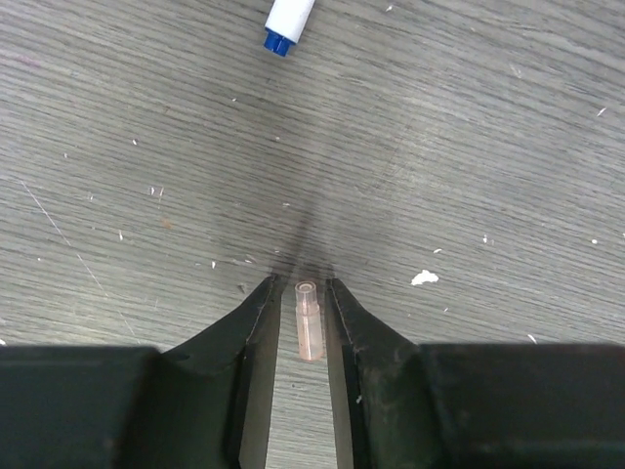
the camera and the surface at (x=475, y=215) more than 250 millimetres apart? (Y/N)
N
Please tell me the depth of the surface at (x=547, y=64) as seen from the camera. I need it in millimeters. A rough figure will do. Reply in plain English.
The surface at (x=547, y=64) sits 121 millimetres from the camera.
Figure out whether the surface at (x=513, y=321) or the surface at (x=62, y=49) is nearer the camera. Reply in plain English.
Between the surface at (x=62, y=49) and the surface at (x=513, y=321), the lens is nearest to the surface at (x=62, y=49).
